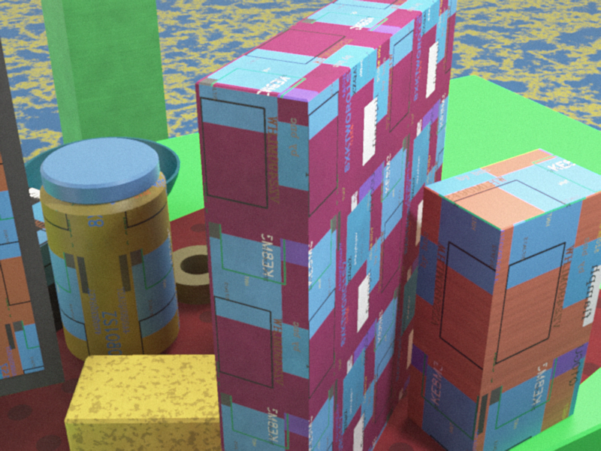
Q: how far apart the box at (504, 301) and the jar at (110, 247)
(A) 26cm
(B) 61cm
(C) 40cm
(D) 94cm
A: (A) 26cm
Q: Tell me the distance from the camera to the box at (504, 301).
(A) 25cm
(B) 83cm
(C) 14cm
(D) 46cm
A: (D) 46cm
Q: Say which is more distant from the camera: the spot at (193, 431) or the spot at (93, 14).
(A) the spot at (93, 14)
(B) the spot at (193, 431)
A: (A) the spot at (93, 14)
